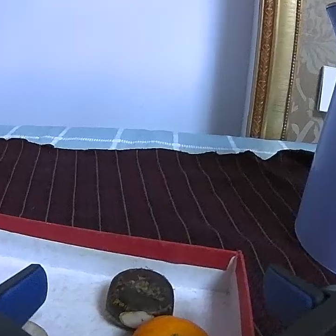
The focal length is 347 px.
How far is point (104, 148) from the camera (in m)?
0.482
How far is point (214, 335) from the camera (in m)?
0.189
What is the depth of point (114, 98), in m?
0.777
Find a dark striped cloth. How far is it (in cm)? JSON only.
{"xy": [121, 186], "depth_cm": 36.8}
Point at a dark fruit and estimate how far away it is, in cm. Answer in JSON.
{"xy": [140, 296], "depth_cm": 18.7}
